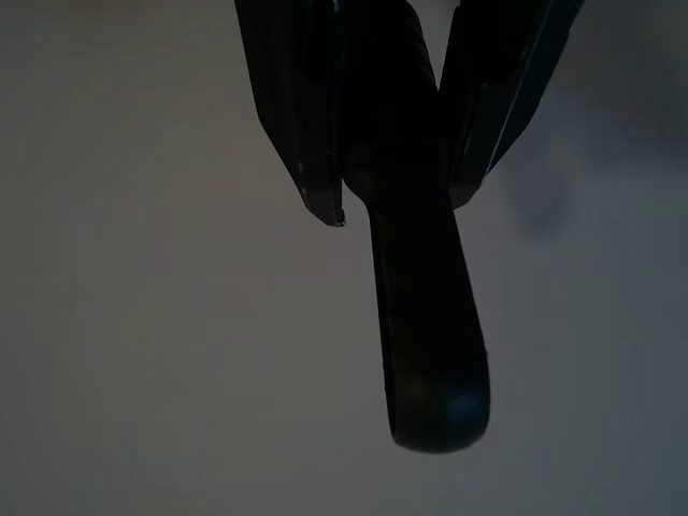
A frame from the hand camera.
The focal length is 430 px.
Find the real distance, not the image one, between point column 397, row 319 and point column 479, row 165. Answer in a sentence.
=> The straight-line distance between point column 397, row 319 and point column 479, row 165 is 35 mm.
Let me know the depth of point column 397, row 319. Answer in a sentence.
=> The depth of point column 397, row 319 is 60 mm.
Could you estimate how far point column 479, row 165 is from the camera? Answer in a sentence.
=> Seen from the camera, point column 479, row 165 lies at a depth of 76 mm.
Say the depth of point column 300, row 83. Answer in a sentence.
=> In this image, the depth of point column 300, row 83 is roughly 62 mm.
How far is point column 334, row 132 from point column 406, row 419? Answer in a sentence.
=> The distance separating point column 334, row 132 and point column 406, row 419 is roughly 46 mm.
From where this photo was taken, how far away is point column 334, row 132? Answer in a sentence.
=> The photo places point column 334, row 132 at a depth of 70 mm.
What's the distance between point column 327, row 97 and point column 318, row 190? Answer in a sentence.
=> The distance of point column 327, row 97 from point column 318, row 190 is about 20 mm.
